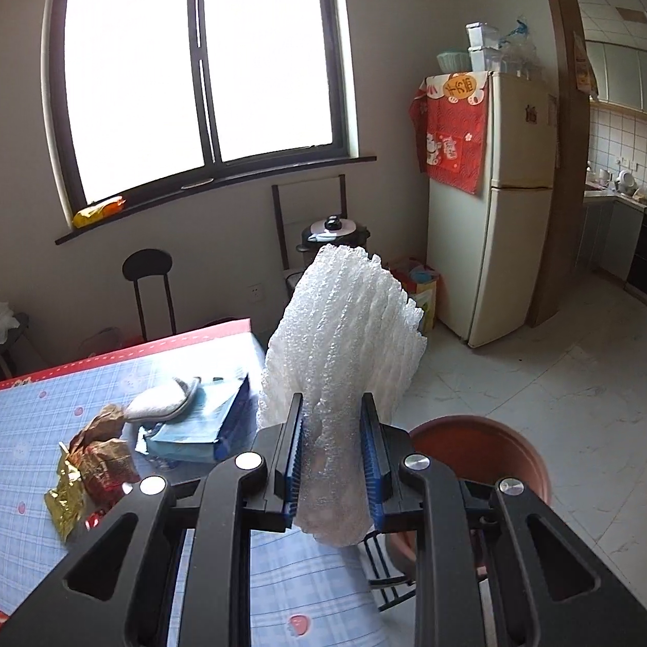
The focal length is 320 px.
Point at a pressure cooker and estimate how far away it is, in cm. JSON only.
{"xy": [336, 229], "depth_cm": 124.0}
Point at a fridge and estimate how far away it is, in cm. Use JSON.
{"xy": [485, 239], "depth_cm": 125.5}
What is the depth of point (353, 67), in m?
1.167
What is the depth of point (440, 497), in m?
0.061
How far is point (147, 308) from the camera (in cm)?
135.5
